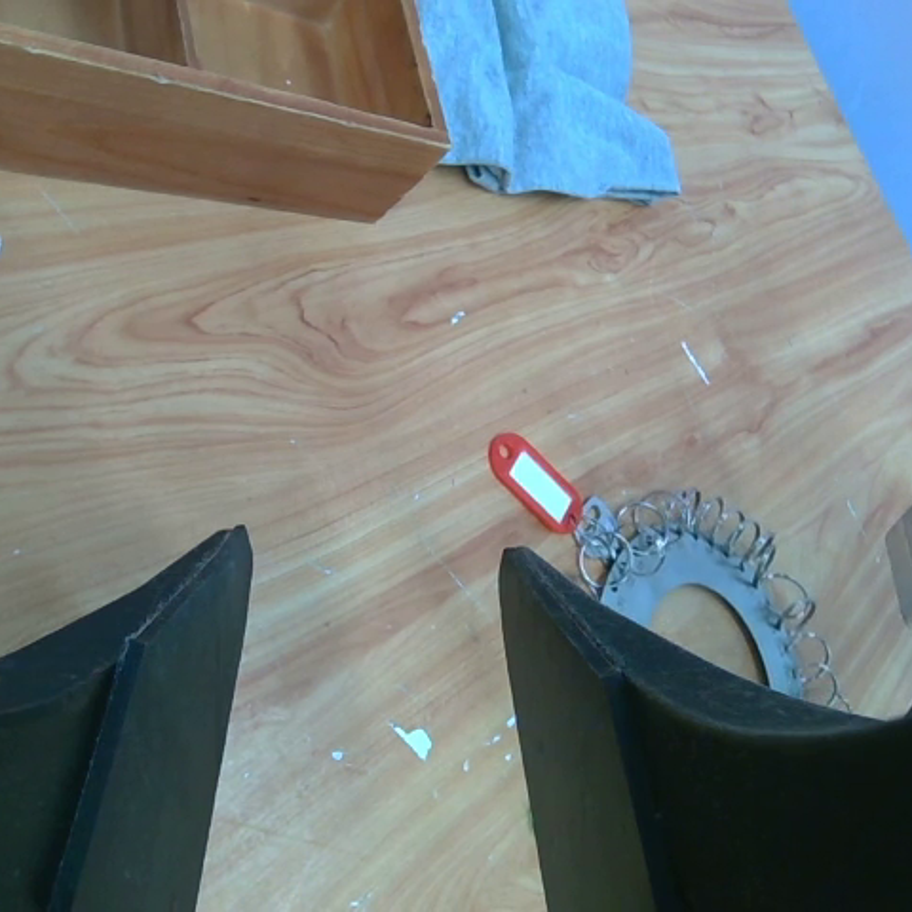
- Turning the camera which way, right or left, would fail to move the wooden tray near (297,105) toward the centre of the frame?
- right
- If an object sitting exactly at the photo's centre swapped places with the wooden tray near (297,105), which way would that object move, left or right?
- left
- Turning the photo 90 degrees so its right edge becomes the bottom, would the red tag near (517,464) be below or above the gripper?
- below
